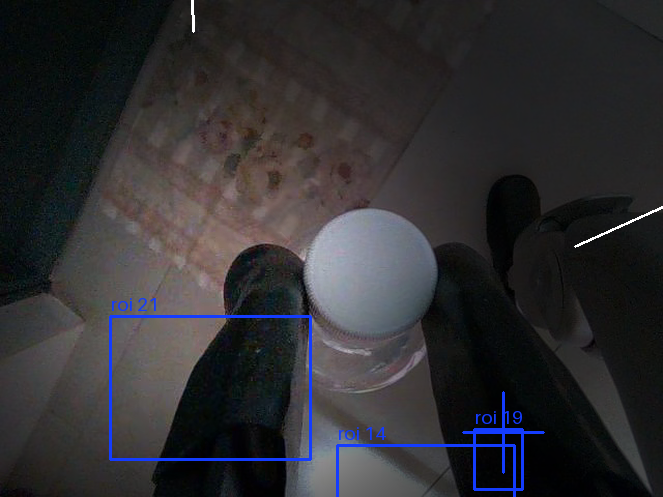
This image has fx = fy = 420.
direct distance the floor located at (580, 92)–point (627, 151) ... 103 mm
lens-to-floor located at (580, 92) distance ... 565 mm
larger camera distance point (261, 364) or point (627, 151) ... Point (627, 151)
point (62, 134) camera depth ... 602 mm
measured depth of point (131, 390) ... 796 mm
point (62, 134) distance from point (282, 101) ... 319 mm
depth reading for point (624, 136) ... 566 mm
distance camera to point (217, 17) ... 624 mm
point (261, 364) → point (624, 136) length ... 665 mm
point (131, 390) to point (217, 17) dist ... 675 mm
